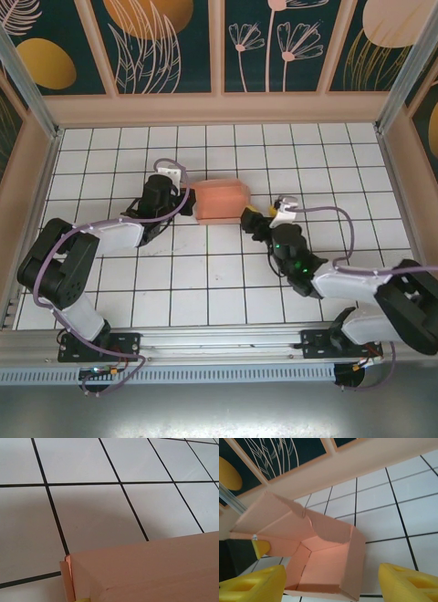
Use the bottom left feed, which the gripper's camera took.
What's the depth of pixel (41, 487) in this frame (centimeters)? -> 23.1 cm
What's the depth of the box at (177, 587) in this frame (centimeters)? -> 7.8 cm
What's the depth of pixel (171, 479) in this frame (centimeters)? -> 34.7 cm
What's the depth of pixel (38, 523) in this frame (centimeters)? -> 20.6 cm
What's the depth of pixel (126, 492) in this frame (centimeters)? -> 28.5 cm
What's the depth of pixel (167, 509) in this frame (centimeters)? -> 30.4 cm
